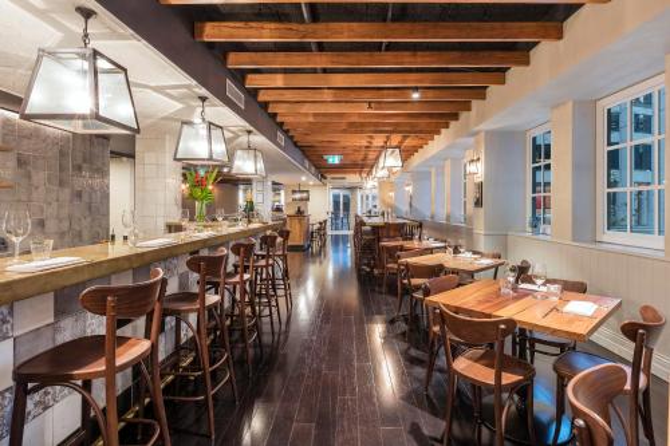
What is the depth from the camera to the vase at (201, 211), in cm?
482.0
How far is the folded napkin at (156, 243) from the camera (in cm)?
288.2
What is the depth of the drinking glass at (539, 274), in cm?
283.2
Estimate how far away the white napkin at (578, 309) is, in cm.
235.9
